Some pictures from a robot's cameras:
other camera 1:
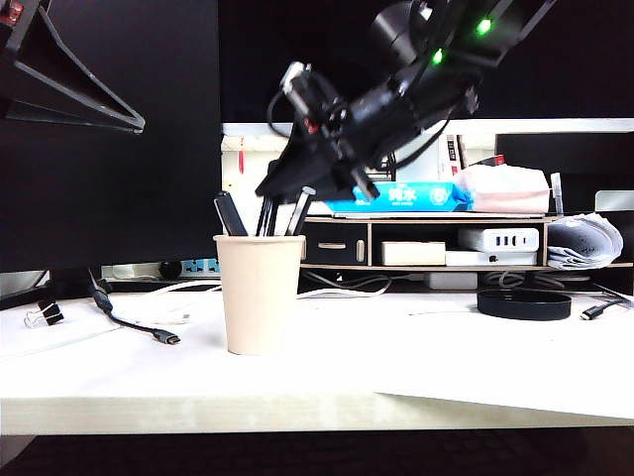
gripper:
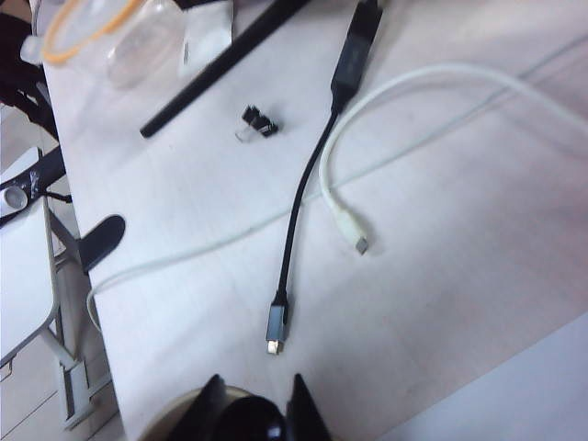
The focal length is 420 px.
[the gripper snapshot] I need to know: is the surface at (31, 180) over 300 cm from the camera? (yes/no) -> no
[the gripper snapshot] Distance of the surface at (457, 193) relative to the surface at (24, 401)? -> Going straight from the surface at (24, 401) to the surface at (457, 193) covers 178.9 cm.
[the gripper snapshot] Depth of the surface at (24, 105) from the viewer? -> The camera sees the surface at (24, 105) at a depth of 131.4 cm.
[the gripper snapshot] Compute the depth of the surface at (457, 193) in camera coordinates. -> The camera sees the surface at (457, 193) at a depth of 24.0 cm.
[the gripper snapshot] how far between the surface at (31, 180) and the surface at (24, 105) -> The estimated distance from the surface at (24, 105) to the surface at (31, 180) is 28.2 cm.
